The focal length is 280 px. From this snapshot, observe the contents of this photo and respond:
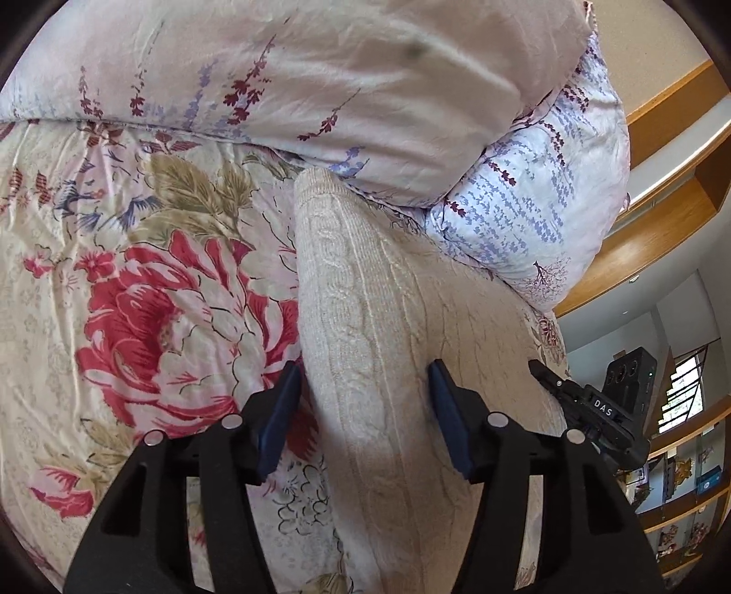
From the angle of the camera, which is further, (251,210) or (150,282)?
(251,210)

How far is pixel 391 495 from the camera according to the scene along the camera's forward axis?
0.080 meters

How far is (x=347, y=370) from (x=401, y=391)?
0.021 meters

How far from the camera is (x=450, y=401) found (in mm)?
90

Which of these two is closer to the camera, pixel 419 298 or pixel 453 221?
pixel 419 298

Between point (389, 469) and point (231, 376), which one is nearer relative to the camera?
point (389, 469)

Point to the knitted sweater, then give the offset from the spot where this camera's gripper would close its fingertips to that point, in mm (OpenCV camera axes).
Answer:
(365, 347), offset (1, -17, -28)

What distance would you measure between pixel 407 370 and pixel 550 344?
511 millimetres

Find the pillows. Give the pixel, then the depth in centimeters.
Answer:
[319,92], 12.6 centimeters

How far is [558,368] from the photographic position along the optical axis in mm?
454

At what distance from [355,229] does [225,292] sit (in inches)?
2.73

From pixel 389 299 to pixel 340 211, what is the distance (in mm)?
54

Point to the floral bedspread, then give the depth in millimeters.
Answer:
(136, 320), 87 millimeters

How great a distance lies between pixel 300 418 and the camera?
11.7 centimetres

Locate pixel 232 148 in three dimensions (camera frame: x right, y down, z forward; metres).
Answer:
(-0.089, -0.101, 0.155)

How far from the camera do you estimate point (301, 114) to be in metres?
0.139

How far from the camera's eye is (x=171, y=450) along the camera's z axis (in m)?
0.061

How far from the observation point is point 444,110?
6.47 inches

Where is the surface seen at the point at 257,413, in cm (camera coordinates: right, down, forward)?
(-3.4, 3.7, 8.0)

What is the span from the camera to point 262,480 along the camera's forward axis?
6.3cm
